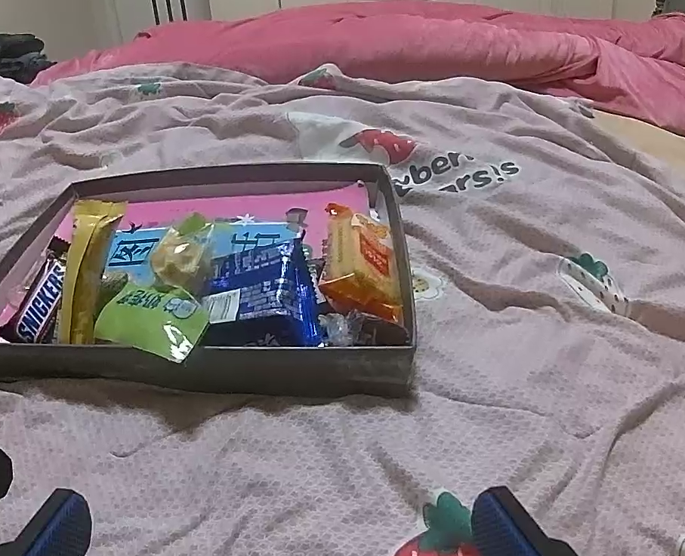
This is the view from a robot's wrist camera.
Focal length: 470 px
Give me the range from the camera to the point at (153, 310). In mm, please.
227 mm, roughly.
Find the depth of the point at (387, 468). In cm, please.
Around 19.8 cm.
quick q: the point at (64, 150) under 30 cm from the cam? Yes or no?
no
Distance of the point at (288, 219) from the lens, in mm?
Roughly 379 mm from the viewpoint.
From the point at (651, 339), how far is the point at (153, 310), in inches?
12.2 in
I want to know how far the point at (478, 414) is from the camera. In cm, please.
Maybe 22.1 cm.
